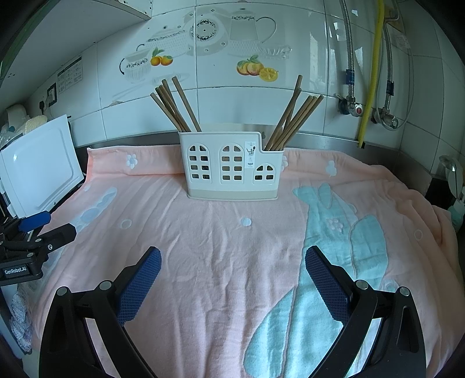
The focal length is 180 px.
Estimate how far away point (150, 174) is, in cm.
46.3
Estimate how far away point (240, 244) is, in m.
0.269
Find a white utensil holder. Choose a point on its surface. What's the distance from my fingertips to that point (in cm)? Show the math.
Where the fingertips would meet: at (233, 247), depth ≈ 12.9 cm
White utensil holder: at (223, 167), depth ≈ 32.7 cm
Ahead = object depth − fingertip depth = 32.7 − 12.9 = 19.8 cm
Right of the fingertips ≈ -1.6 cm
Down from the fingertips ≈ -9.3 cm
Total distance = √(ahead² + right² + down²) = √(19.8² + (-1.6)² + (-9.3)²) = 21.9 cm
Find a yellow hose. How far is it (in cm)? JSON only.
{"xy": [365, 113], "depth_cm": 34.4}
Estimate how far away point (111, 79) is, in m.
0.351
